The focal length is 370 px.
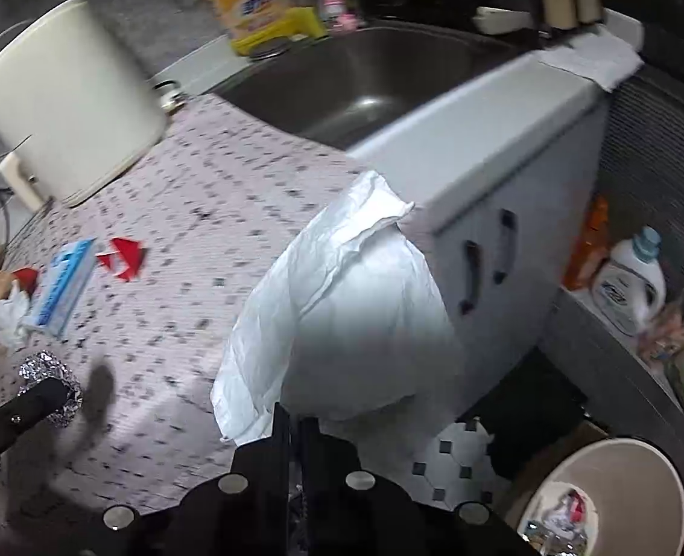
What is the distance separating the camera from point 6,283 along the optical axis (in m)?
0.281

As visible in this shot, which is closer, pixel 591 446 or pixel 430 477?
pixel 591 446

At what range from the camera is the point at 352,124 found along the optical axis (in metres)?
0.624

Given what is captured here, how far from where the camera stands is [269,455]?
87mm

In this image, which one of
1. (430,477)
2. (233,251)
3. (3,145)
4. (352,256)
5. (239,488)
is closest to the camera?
(239,488)

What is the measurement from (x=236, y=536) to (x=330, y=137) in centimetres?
62.9

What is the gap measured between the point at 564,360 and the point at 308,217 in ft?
3.149

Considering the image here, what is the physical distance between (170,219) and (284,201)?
0.126 meters

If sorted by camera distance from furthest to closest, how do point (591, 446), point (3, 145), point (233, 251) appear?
point (3, 145) > point (591, 446) > point (233, 251)

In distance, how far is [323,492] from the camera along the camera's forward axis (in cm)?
7.3

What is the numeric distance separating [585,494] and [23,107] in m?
0.912

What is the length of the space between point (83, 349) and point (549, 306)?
0.913 meters

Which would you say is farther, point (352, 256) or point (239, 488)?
point (352, 256)

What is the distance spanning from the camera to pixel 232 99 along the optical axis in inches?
20.63

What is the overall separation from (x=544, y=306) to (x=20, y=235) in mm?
1090

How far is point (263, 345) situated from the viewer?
0.427 feet

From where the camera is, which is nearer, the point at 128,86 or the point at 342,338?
the point at 342,338

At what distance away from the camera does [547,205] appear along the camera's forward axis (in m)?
0.426

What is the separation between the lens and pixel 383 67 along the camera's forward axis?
56.5 centimetres

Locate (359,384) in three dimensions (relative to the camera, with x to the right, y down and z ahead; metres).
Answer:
(0.006, 0.037, 0.126)

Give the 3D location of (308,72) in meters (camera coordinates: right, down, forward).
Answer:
(-0.045, -0.352, 0.561)

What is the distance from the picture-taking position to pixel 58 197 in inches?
15.67

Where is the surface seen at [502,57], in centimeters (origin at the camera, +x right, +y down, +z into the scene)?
(20.5, -27.3, 36.7)
